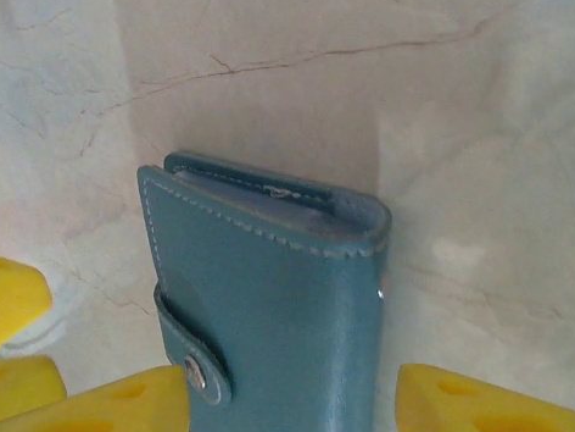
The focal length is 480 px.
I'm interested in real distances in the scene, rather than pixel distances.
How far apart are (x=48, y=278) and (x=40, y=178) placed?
6.5 centimetres

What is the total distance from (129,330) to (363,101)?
6.19 inches

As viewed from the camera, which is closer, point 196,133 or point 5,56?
point 196,133

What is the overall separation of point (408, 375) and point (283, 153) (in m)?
0.059

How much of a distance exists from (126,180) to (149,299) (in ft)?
0.166

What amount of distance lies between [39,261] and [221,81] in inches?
6.98

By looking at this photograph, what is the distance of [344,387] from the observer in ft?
0.342

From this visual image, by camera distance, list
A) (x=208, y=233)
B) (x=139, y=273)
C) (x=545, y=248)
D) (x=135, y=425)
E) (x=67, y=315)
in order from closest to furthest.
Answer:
(x=135, y=425), (x=545, y=248), (x=208, y=233), (x=139, y=273), (x=67, y=315)

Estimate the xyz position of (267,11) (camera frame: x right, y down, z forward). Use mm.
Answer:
(-4, -45, 105)

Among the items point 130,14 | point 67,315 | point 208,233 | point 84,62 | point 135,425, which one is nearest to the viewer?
point 135,425

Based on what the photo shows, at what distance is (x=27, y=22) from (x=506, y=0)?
0.162m

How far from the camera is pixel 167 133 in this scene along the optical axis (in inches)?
5.65

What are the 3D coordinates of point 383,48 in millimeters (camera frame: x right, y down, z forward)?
(19, -33, 93)

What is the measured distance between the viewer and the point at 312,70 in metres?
0.104

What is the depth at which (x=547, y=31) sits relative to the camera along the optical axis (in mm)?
75

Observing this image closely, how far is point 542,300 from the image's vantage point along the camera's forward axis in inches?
3.63

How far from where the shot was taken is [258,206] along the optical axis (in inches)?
4.25

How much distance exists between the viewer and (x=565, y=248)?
0.282 ft

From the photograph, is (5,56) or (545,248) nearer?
(545,248)

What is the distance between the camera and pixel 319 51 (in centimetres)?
10.1

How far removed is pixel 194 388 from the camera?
146 millimetres

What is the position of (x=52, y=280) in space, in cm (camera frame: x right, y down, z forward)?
(-12.1, 3.3, 24.4)

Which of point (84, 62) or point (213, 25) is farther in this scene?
point (84, 62)
